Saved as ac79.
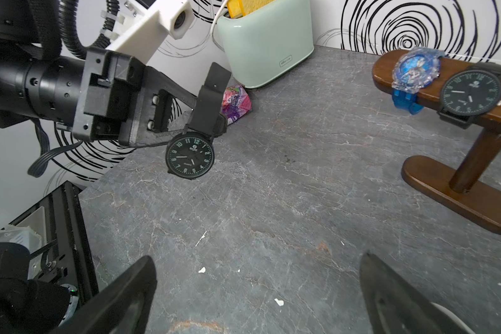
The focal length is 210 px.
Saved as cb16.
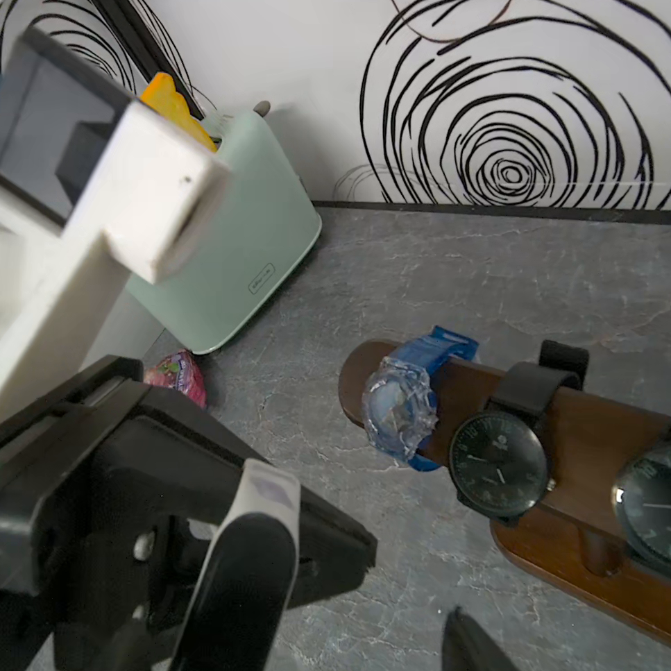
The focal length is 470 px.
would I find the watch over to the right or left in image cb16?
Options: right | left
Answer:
left
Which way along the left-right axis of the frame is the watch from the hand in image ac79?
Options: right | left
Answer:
right
